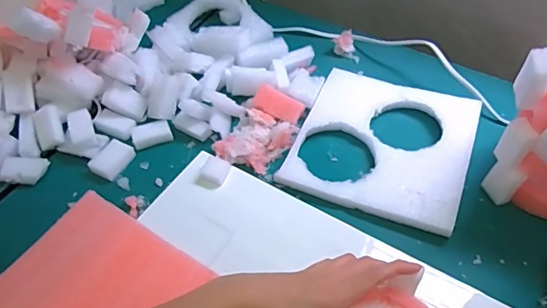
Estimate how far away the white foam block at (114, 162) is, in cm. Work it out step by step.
Endpoints: (125, 143), (97, 175)
Actual size ≈ 4.7 cm
Size in pixels = √((125 − 97)² + (175 − 143)²) = 43 px
Focal length ≈ 470 px
Depth = focal length × actual size / size in pixels = 470 × 4.7 / 43 = 51.4 cm
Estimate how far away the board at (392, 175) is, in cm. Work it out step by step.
Endpoints: (300, 128), (468, 170)
Actual size ≈ 18.6 cm
Size in pixels = √((468 − 300)² + (170 − 128)²) = 173 px
Depth = focal length × actual size / size in pixels = 470 × 18.6 / 173 = 50.5 cm
